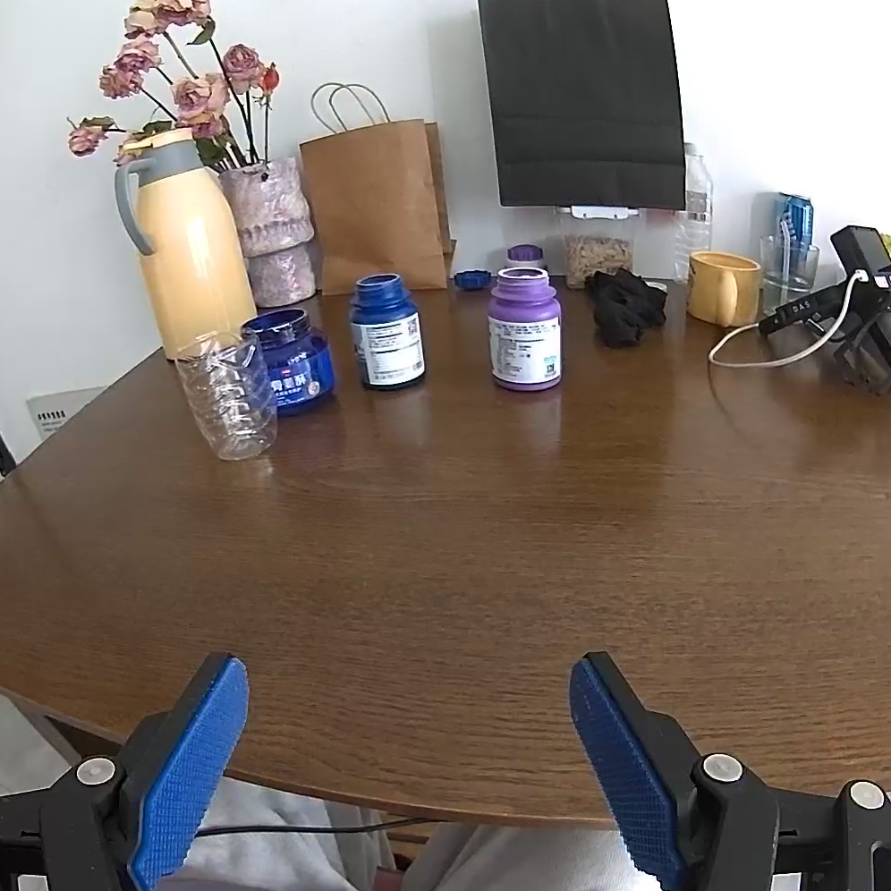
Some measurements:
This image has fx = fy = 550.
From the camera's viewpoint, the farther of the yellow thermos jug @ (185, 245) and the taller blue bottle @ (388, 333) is the yellow thermos jug.
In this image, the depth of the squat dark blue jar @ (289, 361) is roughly 45.4 cm.
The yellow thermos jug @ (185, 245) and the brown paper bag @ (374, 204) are 29.4 cm apart.
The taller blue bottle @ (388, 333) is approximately 6.0 cm in width.
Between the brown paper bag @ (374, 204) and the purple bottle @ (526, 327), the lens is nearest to the purple bottle.
